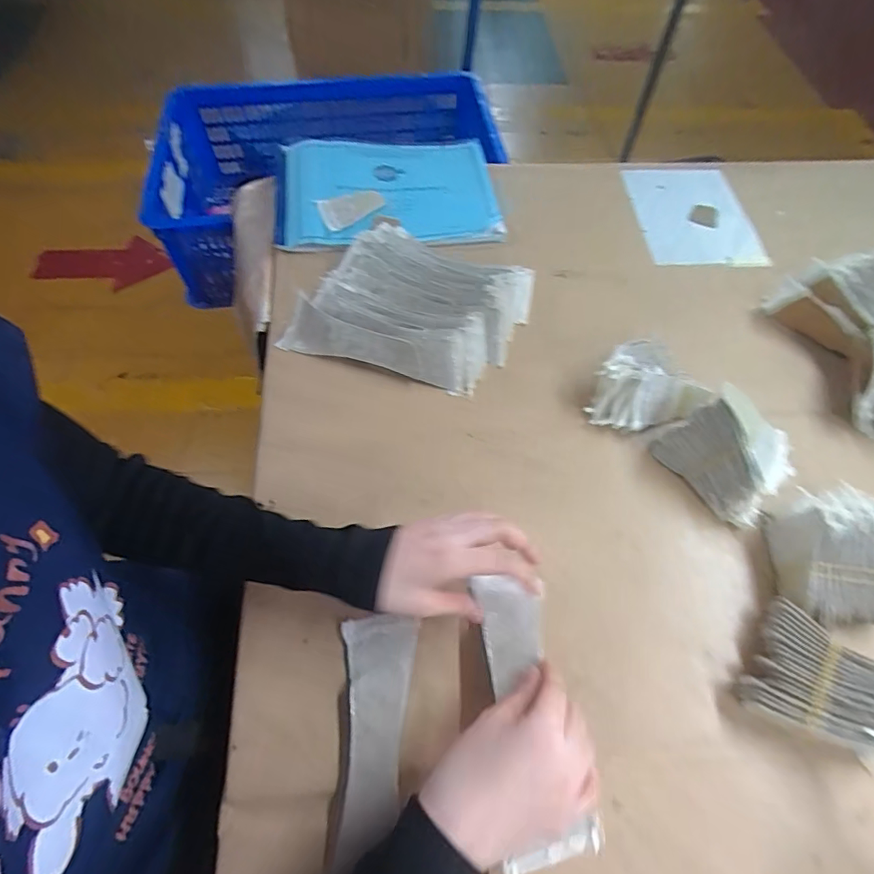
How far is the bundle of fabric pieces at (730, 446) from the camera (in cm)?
47.0
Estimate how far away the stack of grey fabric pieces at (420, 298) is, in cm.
57.5
